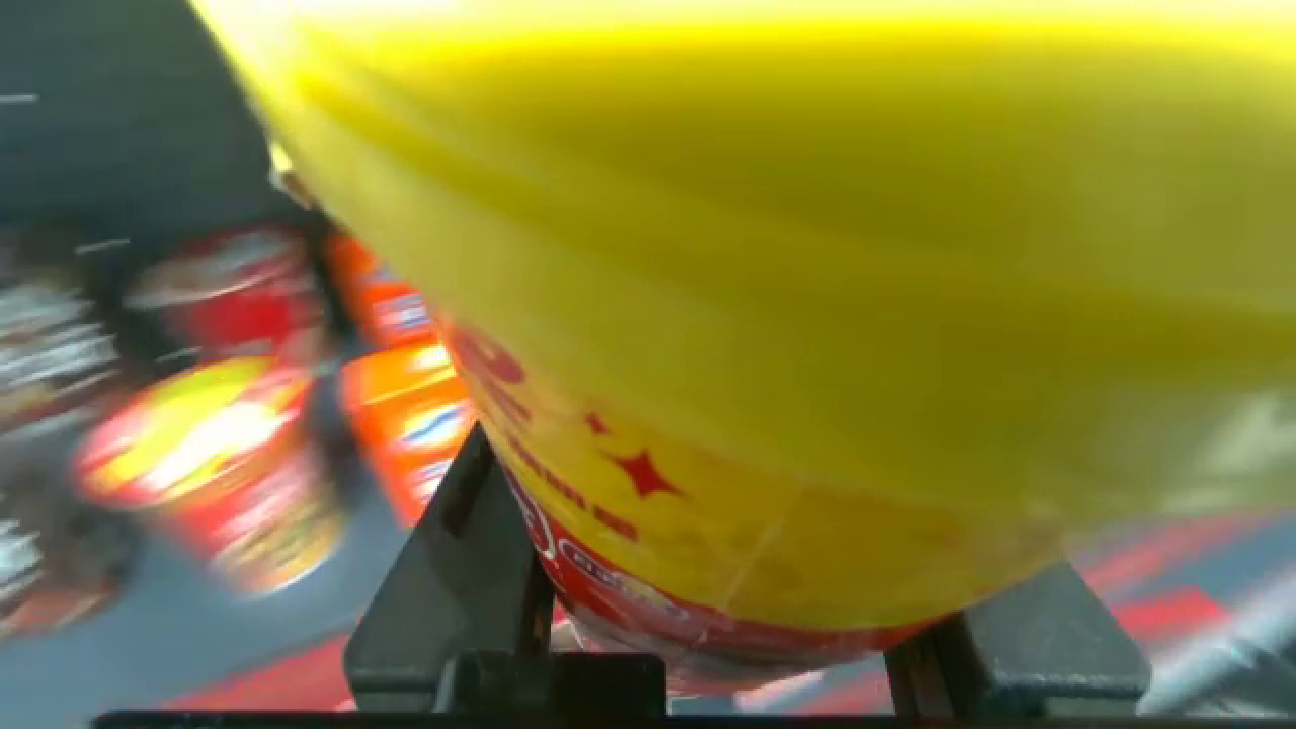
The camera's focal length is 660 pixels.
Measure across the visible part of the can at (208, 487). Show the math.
Actual size ≈ 11.1 cm
Edges: (182, 375), (231, 582)
Size in the image = √((231 − 182)² + (582 − 375)²) = 213 px
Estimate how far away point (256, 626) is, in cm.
35.0
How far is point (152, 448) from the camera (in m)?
0.301
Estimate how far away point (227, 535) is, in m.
0.320
